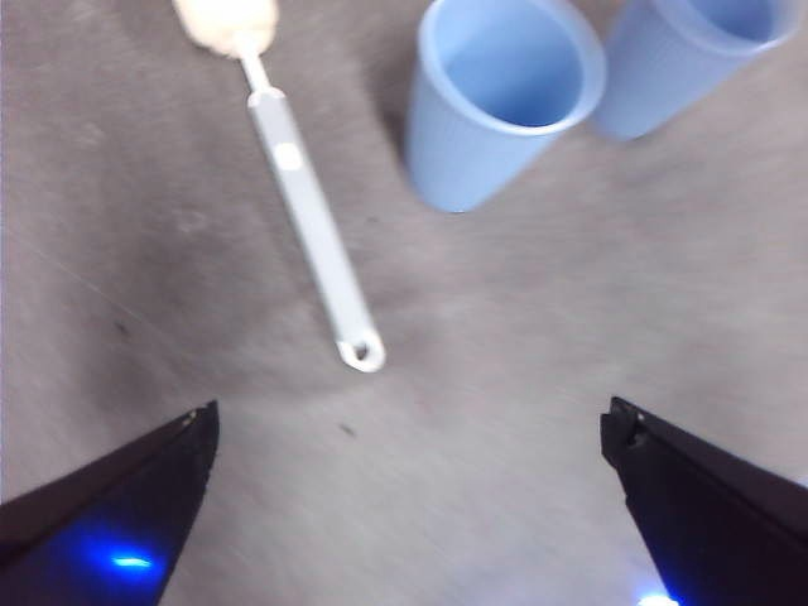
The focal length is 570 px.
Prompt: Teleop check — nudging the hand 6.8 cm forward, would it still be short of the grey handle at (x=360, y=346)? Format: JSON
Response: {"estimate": true}

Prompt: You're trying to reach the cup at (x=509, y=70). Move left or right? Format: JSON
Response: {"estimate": "right"}

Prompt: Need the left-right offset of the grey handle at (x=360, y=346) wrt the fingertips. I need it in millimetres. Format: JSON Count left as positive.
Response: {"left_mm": 29}

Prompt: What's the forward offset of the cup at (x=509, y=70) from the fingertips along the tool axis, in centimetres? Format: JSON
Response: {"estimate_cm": 22.0}

